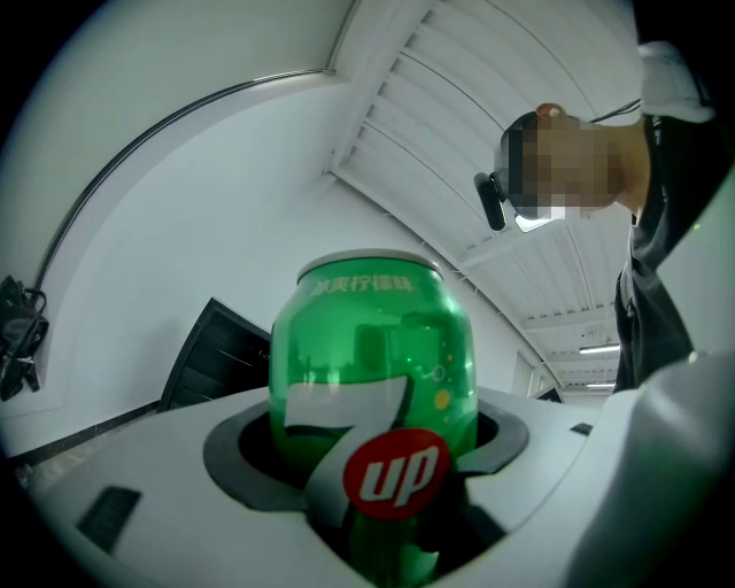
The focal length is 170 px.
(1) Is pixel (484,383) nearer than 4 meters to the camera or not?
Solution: Yes
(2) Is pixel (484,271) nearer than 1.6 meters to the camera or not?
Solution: No
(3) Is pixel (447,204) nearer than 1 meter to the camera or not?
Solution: No
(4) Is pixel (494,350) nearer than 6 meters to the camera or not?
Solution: Yes
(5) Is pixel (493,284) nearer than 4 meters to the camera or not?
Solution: Yes
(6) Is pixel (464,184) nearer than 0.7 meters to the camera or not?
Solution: No
